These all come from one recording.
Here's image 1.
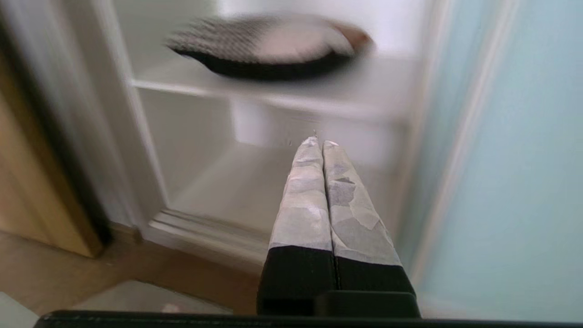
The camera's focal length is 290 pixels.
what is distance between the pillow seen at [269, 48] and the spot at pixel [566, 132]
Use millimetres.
Approximately 528 millimeters
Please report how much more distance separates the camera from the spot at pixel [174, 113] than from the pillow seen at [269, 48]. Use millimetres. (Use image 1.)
Approximately 298 millimeters
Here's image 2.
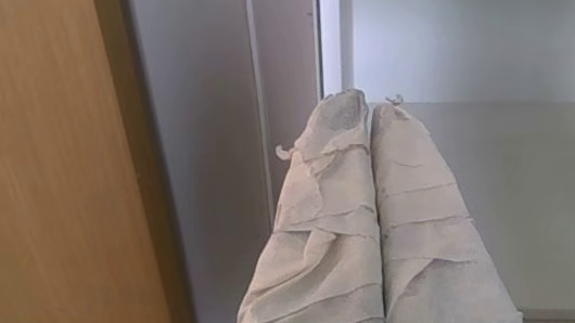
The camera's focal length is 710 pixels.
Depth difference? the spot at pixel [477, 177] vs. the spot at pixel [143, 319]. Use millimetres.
Approximately 505 millimeters
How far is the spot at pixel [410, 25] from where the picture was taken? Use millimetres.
Approximately 1092 millimeters
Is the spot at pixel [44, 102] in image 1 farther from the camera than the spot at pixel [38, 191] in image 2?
Yes
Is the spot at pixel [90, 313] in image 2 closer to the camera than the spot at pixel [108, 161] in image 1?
Yes
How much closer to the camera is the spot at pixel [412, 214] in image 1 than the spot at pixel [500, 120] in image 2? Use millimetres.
481 millimeters
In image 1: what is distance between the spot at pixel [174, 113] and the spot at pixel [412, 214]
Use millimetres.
Approximately 745 millimeters
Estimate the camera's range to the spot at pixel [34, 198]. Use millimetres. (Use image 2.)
Approximately 437 millimeters
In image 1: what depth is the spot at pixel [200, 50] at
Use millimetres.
Approximately 691 millimeters
